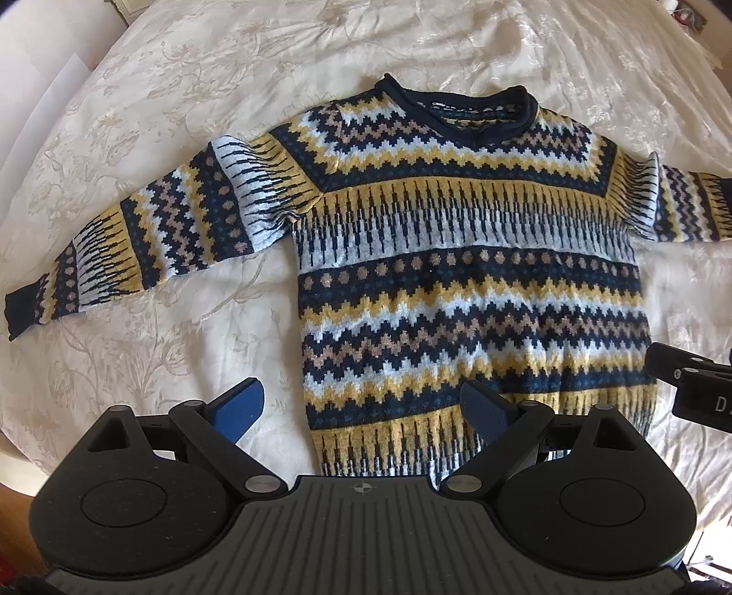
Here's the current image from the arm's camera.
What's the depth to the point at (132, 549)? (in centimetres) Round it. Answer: Somewhere near 4 centimeters.
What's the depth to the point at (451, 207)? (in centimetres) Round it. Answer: Somewhere near 32 centimeters.
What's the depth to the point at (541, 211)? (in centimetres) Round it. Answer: Somewhere near 32 centimeters.
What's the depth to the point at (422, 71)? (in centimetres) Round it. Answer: Somewhere near 36 centimeters.
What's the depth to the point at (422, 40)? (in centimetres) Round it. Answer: Somewhere near 38 centimeters.
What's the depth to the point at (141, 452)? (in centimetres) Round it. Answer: Somewhere near 6 centimeters.
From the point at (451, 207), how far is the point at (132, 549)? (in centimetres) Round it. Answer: Approximately 34 centimeters.
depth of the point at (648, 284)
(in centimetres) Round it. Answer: Maybe 31 centimeters.
